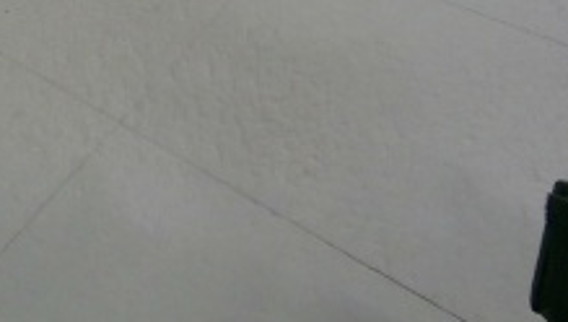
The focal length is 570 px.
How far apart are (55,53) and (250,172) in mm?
80

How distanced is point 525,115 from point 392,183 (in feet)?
0.15

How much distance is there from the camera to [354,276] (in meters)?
0.14

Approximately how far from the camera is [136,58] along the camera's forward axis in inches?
7.08

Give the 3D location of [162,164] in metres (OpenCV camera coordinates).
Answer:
(-0.035, 0.001, 0.160)

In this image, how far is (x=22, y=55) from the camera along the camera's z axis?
180 mm

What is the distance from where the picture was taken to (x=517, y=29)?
0.19 metres

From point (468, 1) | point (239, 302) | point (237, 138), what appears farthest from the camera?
point (468, 1)

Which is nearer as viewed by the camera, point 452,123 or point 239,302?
point 239,302

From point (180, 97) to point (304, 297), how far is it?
0.07 m

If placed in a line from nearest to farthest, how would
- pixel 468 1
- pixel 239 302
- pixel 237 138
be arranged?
pixel 239 302, pixel 237 138, pixel 468 1

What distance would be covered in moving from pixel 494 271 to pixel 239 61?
0.09 m

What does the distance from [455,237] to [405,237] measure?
0.01m

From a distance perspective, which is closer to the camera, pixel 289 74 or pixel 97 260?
pixel 97 260

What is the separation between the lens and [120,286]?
0.14 m

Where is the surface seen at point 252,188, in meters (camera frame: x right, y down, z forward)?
(-0.009, 0.008, 0.157)

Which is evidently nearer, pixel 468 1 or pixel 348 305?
pixel 348 305

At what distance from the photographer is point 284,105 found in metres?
0.17

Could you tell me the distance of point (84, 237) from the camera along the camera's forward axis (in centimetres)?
14.8

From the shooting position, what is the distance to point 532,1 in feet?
0.63

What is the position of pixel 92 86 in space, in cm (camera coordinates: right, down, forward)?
(-6.1, -2.4, 17.4)

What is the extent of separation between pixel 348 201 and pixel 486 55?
0.07 meters

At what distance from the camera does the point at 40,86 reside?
173 mm
